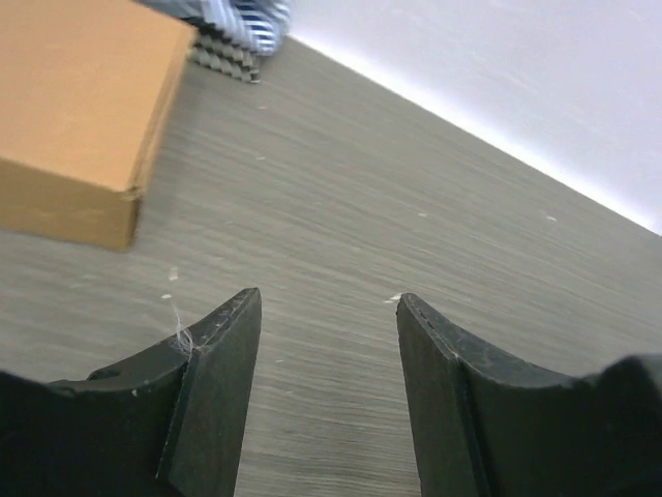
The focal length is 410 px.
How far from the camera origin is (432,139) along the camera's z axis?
54.0 cm

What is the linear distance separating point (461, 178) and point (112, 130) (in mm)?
415

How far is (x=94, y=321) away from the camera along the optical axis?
23.9 centimetres

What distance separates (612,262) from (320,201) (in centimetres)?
49.7

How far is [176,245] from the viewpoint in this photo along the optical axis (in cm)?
28.8

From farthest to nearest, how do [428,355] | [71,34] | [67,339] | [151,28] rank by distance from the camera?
[151,28] > [71,34] > [67,339] > [428,355]

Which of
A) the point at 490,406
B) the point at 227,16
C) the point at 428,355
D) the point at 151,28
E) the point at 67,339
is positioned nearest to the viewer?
the point at 490,406

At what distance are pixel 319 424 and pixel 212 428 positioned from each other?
194mm

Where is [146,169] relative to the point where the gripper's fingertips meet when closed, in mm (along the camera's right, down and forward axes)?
(-107, -65, 87)

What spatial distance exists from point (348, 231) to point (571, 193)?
0.490 metres

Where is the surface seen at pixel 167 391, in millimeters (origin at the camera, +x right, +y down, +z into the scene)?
(-28, 24, 68)

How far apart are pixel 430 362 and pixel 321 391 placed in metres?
0.198

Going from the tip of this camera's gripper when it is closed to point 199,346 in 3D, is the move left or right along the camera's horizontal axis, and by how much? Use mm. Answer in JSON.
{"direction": "left", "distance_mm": 28}

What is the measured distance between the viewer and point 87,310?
24.0 centimetres

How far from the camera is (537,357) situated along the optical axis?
410 mm

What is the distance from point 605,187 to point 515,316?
43.6cm

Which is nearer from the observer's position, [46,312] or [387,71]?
[46,312]

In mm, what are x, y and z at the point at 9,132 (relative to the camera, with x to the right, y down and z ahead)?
(-167, -61, 207)

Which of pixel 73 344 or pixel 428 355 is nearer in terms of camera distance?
pixel 428 355

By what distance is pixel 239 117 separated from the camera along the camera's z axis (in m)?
0.387

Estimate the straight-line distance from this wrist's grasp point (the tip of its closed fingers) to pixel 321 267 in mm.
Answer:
191

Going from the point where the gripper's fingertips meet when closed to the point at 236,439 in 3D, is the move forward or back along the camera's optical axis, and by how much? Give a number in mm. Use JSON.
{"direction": "back", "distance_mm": 34}

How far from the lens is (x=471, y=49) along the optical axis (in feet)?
1.745

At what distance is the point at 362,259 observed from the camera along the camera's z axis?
0.367 meters

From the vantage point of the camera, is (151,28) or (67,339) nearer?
(67,339)

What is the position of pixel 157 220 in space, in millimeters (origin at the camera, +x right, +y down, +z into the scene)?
(-126, -22, 292)

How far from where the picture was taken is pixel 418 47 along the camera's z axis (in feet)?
1.751
